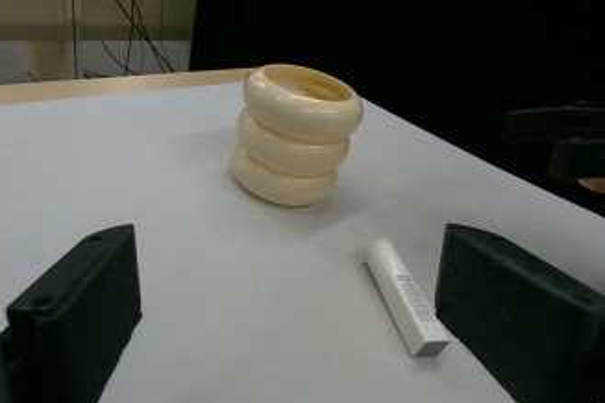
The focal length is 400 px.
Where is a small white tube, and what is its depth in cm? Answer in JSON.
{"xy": [422, 329], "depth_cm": 25.1}
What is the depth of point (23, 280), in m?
0.240
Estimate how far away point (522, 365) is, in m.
0.078
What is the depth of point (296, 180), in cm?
34.1
